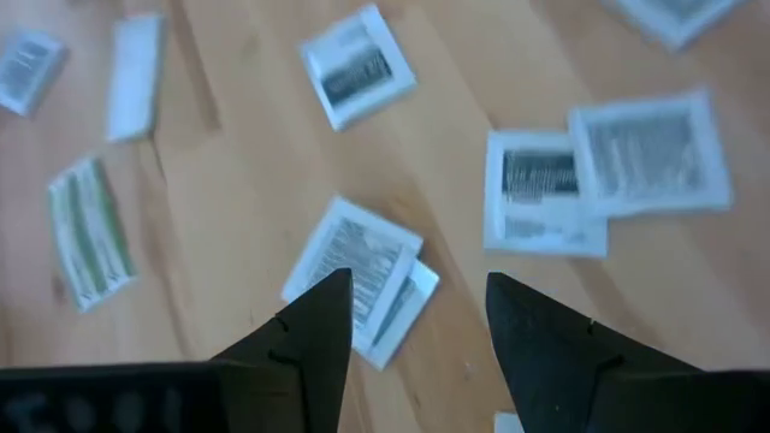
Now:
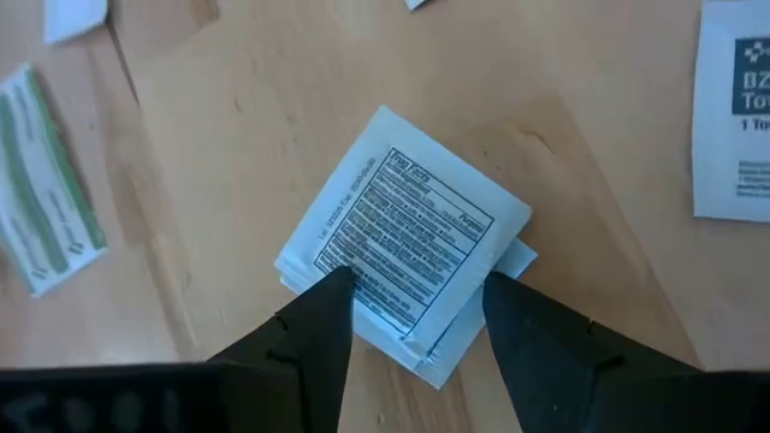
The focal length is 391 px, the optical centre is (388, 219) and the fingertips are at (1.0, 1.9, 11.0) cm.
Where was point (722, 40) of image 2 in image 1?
[497, 150]
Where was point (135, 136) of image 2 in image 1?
[161, 204]
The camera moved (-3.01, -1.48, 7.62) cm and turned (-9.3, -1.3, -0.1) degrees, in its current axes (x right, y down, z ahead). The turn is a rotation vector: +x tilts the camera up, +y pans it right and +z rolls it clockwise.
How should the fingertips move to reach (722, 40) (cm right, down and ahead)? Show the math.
In image 1: (497, 150)
Lens distortion: small
With the camera's turn undone = (497, 150) rotated by (9.3, 1.3, 0.1) degrees = (512, 81)
Shift in x = 512 − 722 = -210 px
Pixels from centre = 512 − 388 = 124 px
Depth = (focal length × move right − pixels from centre × move ahead) ÷ shift = (391 × (-3.01) − 124 × 7.62) ÷ (-210) = (-1176.91 − 944.88) ÷ (-210) = -2121.79 ÷ (-210) = 10.1 cm
Right of the camera = (x − centre x) × depth ÷ focal length = (722 − 388) × 10.1 ÷ 391 = 8.6 cm
Down from the camera = (y − centre y) × depth ÷ focal length = (40 − 219) × 10.1 ÷ 391 = -4.6 cm
Offset = (right, down, depth) − fingertips = (8.6, -4.6, 10.1) − (1.0, 1.9, 11.0) = (7.6, -6.5, -0.9) cm
Would closing now pinch that exact spot? no
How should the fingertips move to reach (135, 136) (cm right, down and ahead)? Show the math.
In image 1: (161, 204)
Lens distortion: small
With the camera's turn undone = (161, 204) rotated by (9.3, 1.3, 0.1) degrees = (169, 140)
Shift in x = 169 − 135 = 34 px
Pixels from centre = 169 − 388 = -219 px
Depth = (focal length × move right − pixels from centre × move ahead) ÷ shift = (391 × (-3.01) − (-219) × 7.62) ÷ 34 = (-1176.91 − (-1668.78)) ÷ 34 = 491.87 ÷ 34 = 14.5 cm
Right of the camera = (x − centre x) × depth ÷ focal length = (135 − 388) × 14.5 ÷ 391 = -9.4 cm
Down from the camera = (y − centre y) × depth ÷ focal length = (136 − 219) × 14.5 ÷ 391 = -3.1 cm
Offset = (right, down, depth) − fingertips = (-9.4, -3.1, 14.5) − (1.0, 1.9, 11.0) = (-10.4, -5.0, 3.5) cm
Would closing now pinch that exact spot? no
